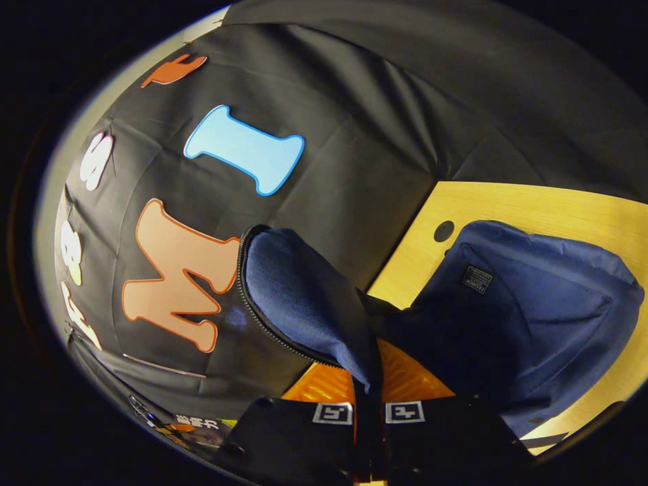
Under 30 cm from the camera, the schoolbag located at column 534, row 304? True or false?
True
Give an estimate of the distance between the spot at pixel column 223, row 316 and the schoolbag located at column 534, row 304.
About 64.1 cm
What depth does the camera see the spot at pixel column 186, row 309 at?
About 48.4 cm
